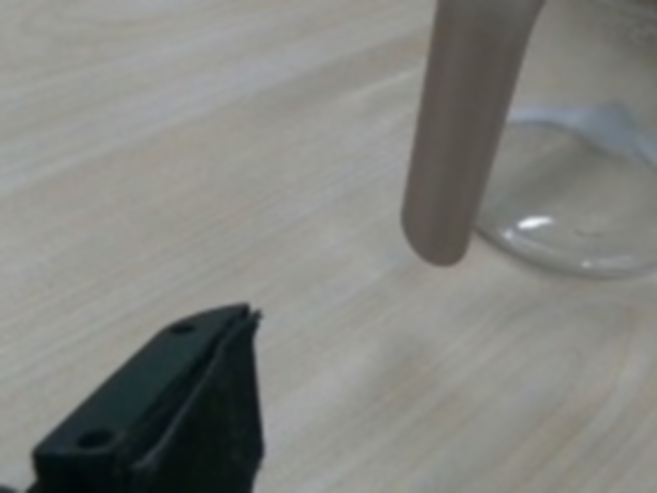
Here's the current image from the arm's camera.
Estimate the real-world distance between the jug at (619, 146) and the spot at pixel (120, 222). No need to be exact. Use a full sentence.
The straight-line distance between the jug at (619, 146) and the spot at pixel (120, 222) is 12 cm.

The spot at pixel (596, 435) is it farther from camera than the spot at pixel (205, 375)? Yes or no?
yes

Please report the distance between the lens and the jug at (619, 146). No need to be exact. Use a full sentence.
Relative to the camera, the jug at (619, 146) sits at a depth of 15 cm.

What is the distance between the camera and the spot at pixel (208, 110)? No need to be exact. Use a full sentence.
The distance from the camera to the spot at pixel (208, 110) comes out to 22 cm.

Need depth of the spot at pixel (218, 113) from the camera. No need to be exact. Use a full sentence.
Along the camera's viewing axis, the spot at pixel (218, 113) is 22 cm out.

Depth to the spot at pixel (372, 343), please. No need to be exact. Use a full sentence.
As far as I can tell, the spot at pixel (372, 343) is 17 cm from the camera.

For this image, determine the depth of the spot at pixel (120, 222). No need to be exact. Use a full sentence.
The camera depth at the spot at pixel (120, 222) is 19 cm.

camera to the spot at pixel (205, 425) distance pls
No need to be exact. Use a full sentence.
The camera sees the spot at pixel (205, 425) at a depth of 8 cm.

